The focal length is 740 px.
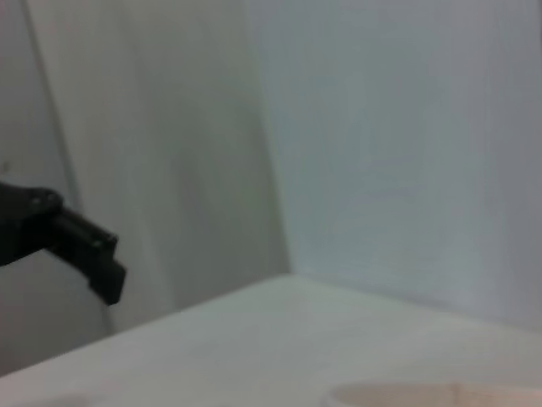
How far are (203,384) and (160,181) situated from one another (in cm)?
83.3

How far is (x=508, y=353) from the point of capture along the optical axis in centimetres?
55.1

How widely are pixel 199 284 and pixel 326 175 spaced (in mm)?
697

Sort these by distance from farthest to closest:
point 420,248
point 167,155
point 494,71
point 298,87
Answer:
point 167,155, point 298,87, point 420,248, point 494,71

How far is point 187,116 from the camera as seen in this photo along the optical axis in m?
1.26

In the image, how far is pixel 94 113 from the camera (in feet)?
5.04

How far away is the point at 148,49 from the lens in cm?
129.5

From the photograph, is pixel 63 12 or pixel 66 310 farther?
pixel 66 310

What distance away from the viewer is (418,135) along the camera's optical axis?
0.62m

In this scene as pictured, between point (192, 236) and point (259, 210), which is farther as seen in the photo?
point (192, 236)

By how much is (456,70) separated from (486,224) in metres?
0.12

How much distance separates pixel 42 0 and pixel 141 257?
54.8cm

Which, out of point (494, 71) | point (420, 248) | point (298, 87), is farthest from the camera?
point (298, 87)

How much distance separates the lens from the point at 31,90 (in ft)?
4.52

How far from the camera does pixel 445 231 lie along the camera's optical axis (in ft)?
2.06

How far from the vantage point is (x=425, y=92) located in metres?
0.60

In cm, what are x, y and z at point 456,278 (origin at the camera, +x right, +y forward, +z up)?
(15.7, 63.1, -6.4)

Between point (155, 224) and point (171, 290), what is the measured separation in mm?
141

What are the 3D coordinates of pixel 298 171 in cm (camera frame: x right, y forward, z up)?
(2.9, 79.2, 3.4)

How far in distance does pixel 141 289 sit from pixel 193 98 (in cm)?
53.3

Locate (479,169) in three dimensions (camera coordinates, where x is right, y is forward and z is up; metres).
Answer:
(0.161, 0.578, 0.027)

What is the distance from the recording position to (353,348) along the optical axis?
0.61 meters

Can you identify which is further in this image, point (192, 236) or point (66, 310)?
point (66, 310)
